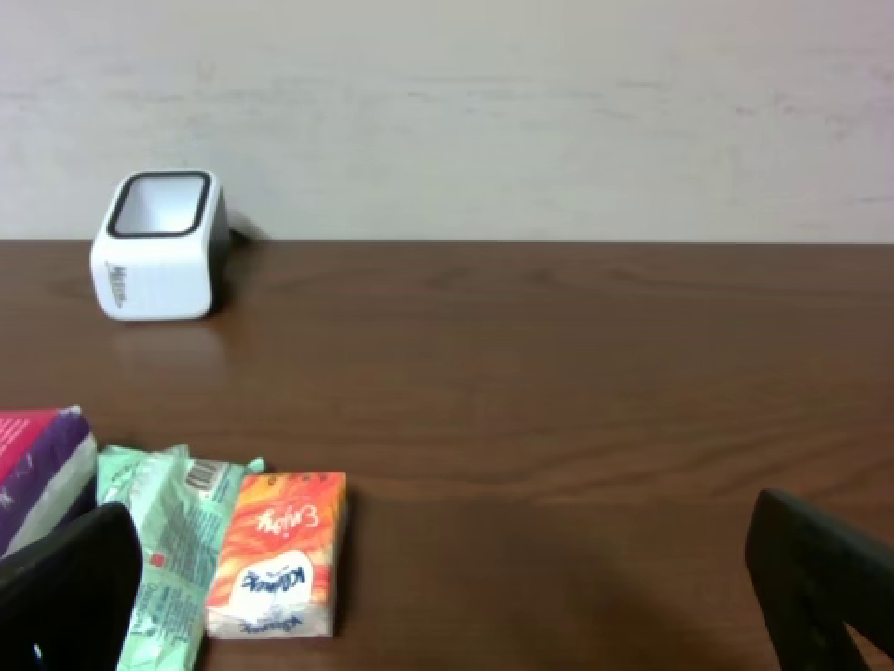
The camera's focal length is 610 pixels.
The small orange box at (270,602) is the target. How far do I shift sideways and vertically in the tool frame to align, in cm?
6.5 centimetres to the left; 12.6 centimetres down
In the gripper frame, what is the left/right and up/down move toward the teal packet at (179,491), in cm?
11.9 centimetres to the left; 11.3 centimetres down
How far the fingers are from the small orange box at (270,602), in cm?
17.3 centimetres
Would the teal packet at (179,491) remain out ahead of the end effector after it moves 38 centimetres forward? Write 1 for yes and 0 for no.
0
